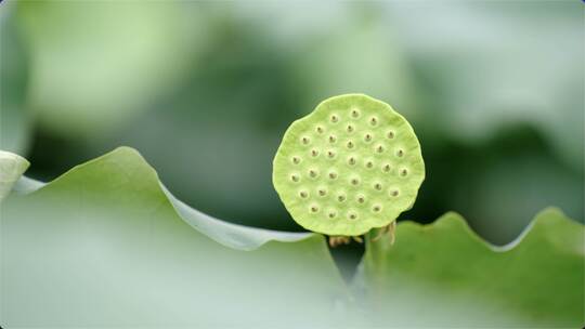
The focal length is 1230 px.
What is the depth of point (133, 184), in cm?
61.6
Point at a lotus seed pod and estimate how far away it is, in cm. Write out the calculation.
Location: (348, 167)
Edge pixels: (278, 194), (417, 140)
Apparent size = sqrt((417 - 278)^2 + (194 - 140)^2) = 149 px
True size: about 7.5 cm
Depth = focal length * true size / apparent size = 1230 * 7.5 / 149 = 61.9 cm
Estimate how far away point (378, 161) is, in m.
0.62
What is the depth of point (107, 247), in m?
0.61
